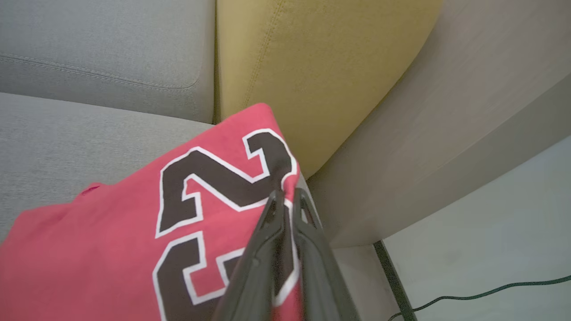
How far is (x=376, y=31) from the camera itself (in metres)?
0.333

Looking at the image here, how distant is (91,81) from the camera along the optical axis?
33.5cm

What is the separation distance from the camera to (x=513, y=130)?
0.321 meters

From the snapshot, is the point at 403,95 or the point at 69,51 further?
the point at 403,95

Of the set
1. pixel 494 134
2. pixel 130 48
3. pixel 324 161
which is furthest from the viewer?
pixel 324 161

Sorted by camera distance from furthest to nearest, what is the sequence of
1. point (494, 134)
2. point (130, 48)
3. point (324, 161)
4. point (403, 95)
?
point (324, 161) > point (403, 95) > point (130, 48) > point (494, 134)

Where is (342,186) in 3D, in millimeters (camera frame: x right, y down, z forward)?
(152, 22, 587)

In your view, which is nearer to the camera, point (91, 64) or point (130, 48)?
point (91, 64)

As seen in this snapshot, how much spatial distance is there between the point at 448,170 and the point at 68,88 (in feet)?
2.125

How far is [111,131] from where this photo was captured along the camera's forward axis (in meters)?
0.252

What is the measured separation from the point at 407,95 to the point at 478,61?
0.400 ft

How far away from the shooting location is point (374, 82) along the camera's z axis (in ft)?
1.333

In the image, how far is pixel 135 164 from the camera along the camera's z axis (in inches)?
9.14

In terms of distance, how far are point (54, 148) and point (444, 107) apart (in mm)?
543

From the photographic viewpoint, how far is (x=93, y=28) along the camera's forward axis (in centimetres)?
36.1

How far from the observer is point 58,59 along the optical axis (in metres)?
0.315

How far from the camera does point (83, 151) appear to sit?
218 millimetres

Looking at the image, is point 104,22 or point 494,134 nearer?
point 494,134

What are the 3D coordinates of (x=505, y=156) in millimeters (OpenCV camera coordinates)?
(396, -39, 381)

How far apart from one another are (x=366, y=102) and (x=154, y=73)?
39.9 centimetres

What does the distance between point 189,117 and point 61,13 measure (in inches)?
10.65

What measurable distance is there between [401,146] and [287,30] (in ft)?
1.003

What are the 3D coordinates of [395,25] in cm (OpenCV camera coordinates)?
(16.9, -23.6, 33.2)
